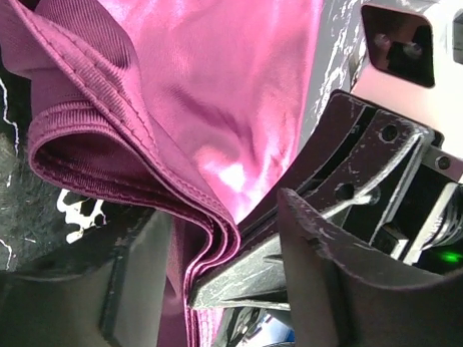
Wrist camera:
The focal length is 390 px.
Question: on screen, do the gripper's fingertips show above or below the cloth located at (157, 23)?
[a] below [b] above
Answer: a

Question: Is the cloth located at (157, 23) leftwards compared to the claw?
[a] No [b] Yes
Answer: b

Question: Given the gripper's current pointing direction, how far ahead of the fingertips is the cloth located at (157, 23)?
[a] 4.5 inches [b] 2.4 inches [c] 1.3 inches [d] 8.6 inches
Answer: b

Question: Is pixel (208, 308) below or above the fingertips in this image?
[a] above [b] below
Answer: b

